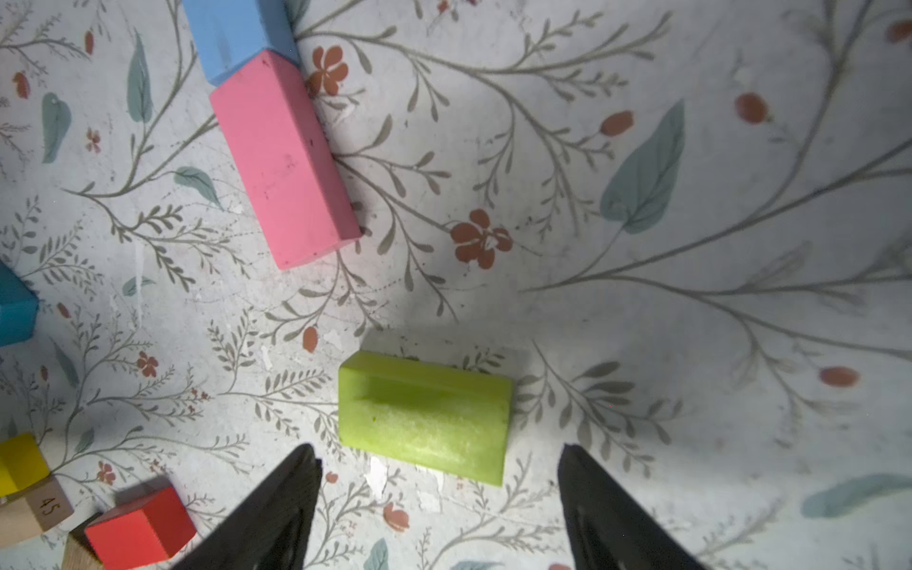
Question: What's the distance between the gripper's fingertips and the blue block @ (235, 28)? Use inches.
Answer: 5.6 inches

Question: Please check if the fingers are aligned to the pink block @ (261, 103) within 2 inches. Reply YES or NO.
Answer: NO

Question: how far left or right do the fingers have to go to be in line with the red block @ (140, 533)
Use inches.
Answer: left by 6.2 inches

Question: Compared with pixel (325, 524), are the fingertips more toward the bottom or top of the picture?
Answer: top

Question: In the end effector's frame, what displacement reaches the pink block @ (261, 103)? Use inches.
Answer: left by 2.3 inches / up by 3.5 inches / forward by 2.1 inches

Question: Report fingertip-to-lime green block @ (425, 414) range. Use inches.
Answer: 0.6 inches

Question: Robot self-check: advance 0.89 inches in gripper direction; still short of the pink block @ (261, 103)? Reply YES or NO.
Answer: YES

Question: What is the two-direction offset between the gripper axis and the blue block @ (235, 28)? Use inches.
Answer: left by 2.6 inches / up by 4.3 inches

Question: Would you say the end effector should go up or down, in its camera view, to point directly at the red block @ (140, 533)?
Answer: down

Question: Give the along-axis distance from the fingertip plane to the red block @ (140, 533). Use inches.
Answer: 1.1 inches

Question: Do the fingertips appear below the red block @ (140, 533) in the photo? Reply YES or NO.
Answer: NO

